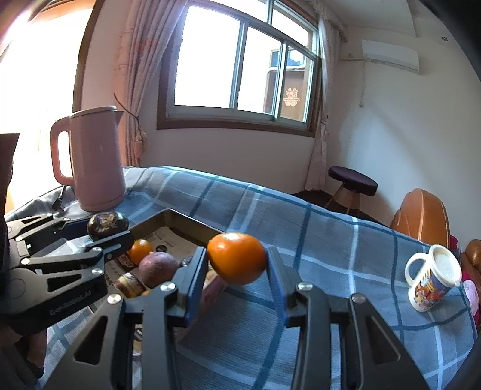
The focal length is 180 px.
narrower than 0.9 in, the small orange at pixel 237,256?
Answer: nope
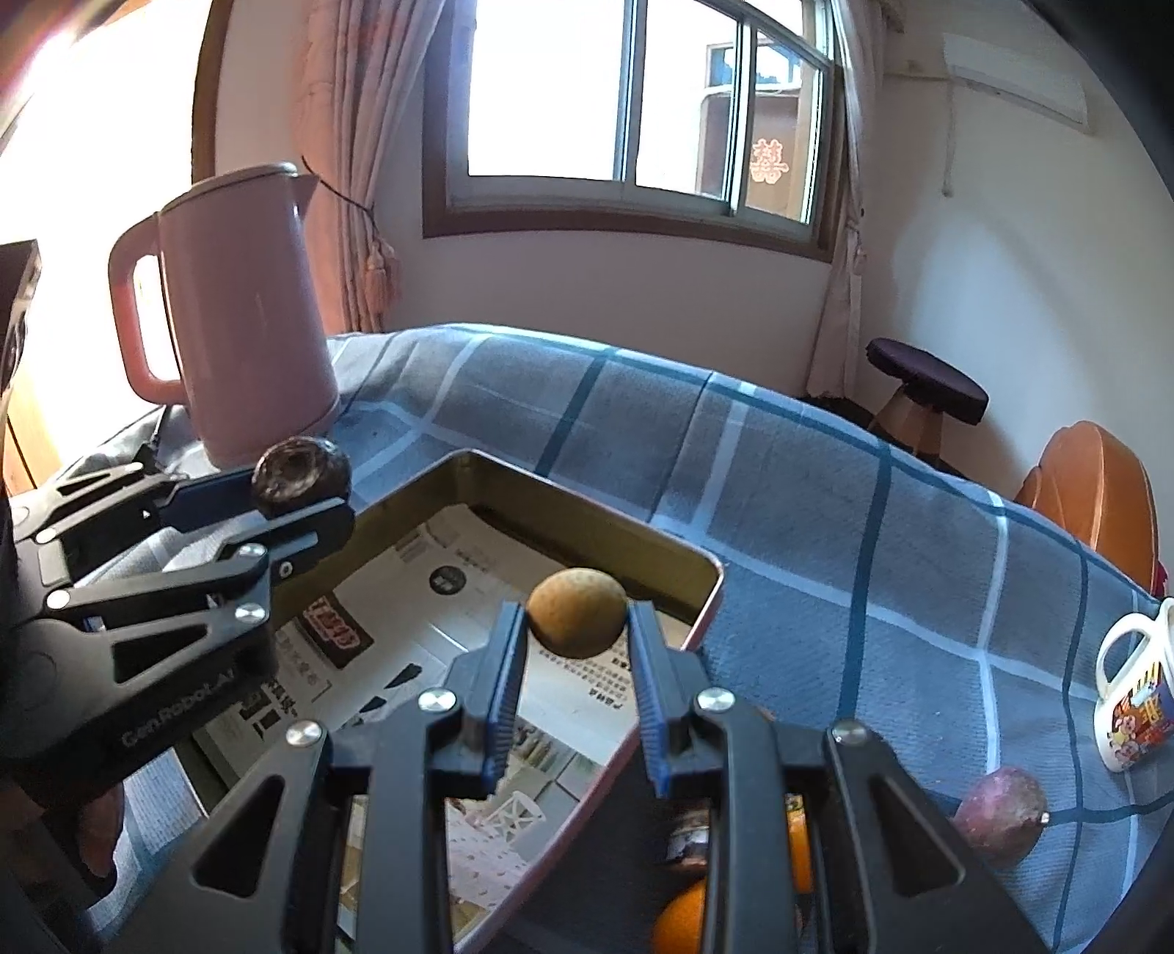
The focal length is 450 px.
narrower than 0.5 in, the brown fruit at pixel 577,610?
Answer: nope
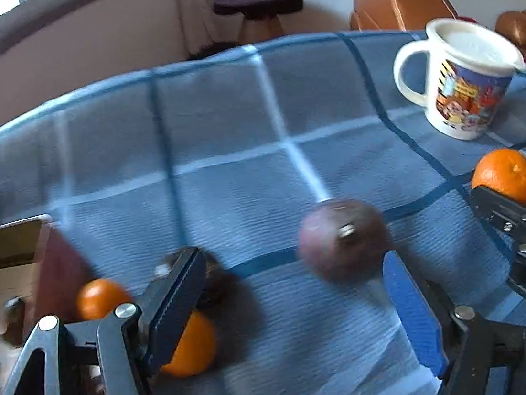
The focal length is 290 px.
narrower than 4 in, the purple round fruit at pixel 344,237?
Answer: yep
